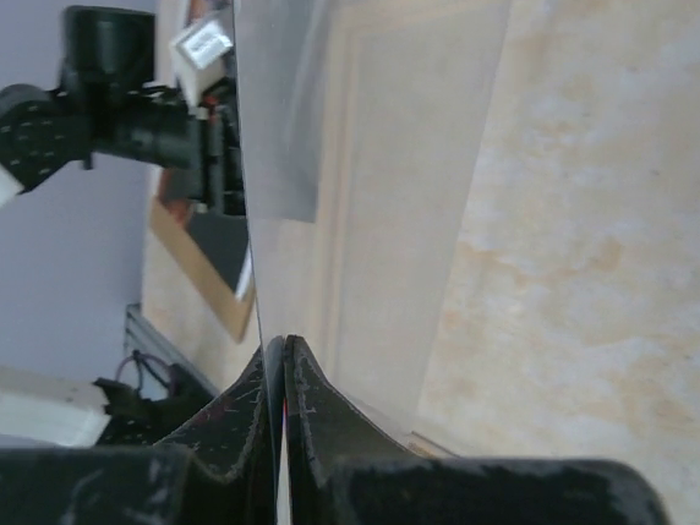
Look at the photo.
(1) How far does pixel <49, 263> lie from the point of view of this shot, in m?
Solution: 0.779 metres
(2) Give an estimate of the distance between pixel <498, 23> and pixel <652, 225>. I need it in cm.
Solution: 15.3 centimetres
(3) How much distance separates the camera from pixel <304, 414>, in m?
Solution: 0.089 metres
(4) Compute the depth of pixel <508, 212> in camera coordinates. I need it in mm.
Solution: 337 millimetres
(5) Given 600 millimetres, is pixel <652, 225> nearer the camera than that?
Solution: Yes
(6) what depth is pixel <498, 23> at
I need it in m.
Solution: 0.335 metres
